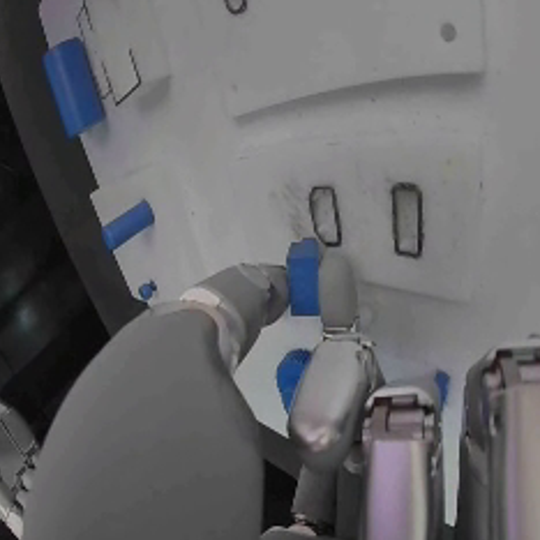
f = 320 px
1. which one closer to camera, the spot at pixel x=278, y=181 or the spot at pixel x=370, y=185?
the spot at pixel x=370, y=185
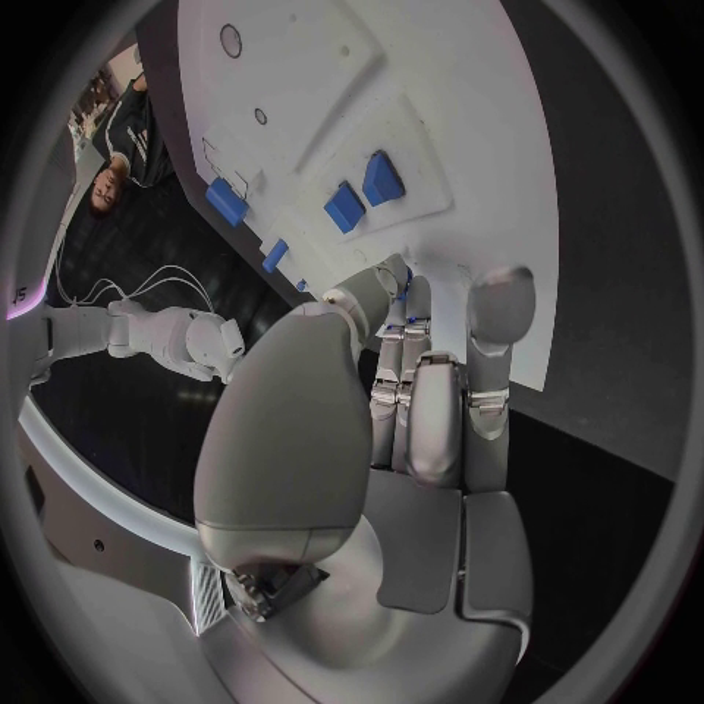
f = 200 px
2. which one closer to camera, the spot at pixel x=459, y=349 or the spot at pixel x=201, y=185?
the spot at pixel x=459, y=349
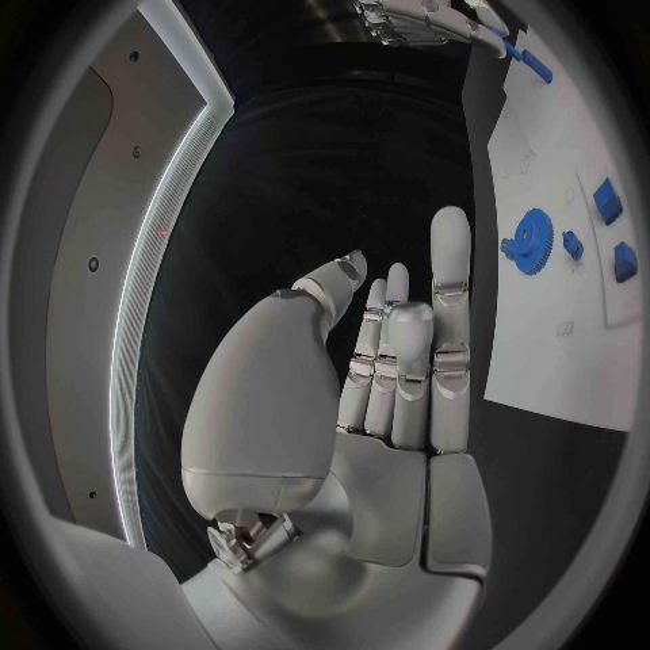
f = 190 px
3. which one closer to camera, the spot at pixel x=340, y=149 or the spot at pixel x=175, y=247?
the spot at pixel x=340, y=149
